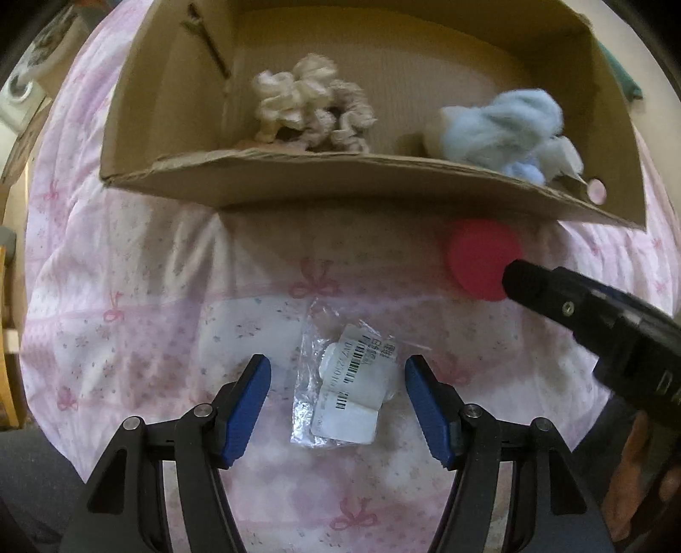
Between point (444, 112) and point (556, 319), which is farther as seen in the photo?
point (444, 112)

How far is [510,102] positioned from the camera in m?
0.080

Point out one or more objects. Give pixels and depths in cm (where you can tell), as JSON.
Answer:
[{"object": "pink bedspread", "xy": [128, 298], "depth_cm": 11.4}, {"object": "clear plastic packet", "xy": [341, 398]}, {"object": "matt brown cardboard box", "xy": [324, 183]}]

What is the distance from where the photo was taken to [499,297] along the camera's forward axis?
0.123 meters

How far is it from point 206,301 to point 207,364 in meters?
0.032

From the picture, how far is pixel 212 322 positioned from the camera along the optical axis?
120 millimetres

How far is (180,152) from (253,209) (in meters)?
0.055

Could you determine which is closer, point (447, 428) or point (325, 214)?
point (447, 428)

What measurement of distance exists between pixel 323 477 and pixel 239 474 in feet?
0.146

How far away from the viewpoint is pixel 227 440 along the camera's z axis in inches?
2.47

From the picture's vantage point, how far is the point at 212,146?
11.7 cm

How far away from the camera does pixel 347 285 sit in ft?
0.434

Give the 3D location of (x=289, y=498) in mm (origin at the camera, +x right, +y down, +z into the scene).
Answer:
(-25, 109, 103)

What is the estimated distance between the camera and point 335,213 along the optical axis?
0.449ft

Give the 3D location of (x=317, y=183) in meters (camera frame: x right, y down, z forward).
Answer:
(-0.007, -0.037, 0.086)

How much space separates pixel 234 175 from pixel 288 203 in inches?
2.80

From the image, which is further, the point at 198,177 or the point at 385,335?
the point at 385,335

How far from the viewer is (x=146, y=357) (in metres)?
0.113
